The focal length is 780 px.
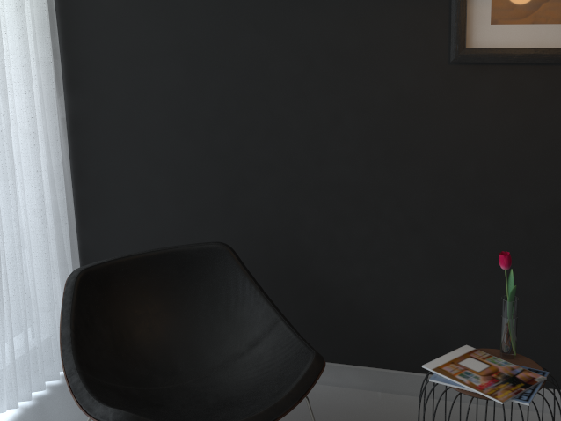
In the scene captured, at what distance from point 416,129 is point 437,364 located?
0.88 metres

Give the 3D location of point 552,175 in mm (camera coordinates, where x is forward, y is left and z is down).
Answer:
(2725, -971, -124)

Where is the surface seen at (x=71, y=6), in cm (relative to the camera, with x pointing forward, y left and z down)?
(318, 85, -83)

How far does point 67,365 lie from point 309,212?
109cm

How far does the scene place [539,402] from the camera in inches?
117

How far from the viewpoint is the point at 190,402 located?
261 centimetres

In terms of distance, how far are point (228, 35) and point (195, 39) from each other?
0.14m

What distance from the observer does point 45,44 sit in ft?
10.2

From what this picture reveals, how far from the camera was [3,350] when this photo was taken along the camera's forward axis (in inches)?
119

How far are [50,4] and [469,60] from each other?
169 centimetres

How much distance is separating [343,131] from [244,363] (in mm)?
929

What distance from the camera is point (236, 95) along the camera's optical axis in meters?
3.05

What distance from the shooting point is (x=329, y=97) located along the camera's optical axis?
292 cm

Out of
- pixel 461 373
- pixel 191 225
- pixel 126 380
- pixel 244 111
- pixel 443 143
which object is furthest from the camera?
pixel 191 225

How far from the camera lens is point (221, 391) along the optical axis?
2.65m

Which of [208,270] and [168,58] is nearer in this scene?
[208,270]

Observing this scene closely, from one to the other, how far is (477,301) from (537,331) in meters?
0.25

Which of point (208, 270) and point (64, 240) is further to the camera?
point (64, 240)

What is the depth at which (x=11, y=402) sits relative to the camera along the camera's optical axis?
3.13 m

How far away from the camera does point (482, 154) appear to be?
9.15ft

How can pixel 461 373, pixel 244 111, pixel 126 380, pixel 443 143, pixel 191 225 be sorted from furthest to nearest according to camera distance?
1. pixel 191 225
2. pixel 244 111
3. pixel 443 143
4. pixel 126 380
5. pixel 461 373

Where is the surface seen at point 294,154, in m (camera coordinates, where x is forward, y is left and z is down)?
(3.03, -0.05, -0.22)
